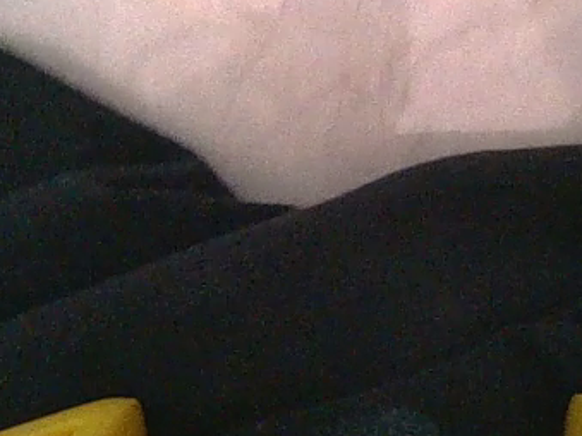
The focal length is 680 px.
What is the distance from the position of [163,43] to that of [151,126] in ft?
0.045

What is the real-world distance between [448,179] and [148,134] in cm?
4.9

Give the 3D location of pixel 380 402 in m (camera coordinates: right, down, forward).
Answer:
(0.013, 0.026, 0.097)

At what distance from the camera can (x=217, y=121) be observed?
0.372ft

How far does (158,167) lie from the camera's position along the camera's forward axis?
110 millimetres

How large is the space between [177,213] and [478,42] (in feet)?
0.185

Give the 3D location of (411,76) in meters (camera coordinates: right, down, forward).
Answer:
(0.020, -0.024, 0.110)

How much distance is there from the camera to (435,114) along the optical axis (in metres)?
0.112

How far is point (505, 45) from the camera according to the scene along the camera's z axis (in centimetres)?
10.8

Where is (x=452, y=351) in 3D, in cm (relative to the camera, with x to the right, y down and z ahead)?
(2.4, 2.0, 10.0)

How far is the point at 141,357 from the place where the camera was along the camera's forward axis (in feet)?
0.325

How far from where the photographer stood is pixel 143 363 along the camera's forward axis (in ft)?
0.325

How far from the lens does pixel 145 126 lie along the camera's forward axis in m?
0.113

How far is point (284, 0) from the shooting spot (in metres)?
0.108

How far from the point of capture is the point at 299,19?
109 millimetres

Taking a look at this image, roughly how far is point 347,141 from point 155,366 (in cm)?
4.7

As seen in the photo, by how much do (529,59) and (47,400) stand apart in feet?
0.299
